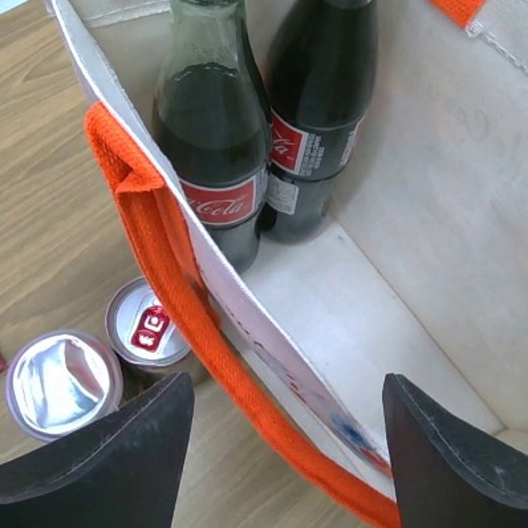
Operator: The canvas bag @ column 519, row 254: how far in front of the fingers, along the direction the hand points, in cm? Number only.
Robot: 14.6
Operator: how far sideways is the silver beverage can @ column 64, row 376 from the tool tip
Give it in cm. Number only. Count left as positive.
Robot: 11.3
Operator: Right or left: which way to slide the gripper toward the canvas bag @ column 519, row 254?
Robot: right
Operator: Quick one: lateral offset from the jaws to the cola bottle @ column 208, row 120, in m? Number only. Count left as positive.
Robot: 0.037
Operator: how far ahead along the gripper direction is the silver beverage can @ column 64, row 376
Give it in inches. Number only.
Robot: 2.3
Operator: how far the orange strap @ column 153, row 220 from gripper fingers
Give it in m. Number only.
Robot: 0.105
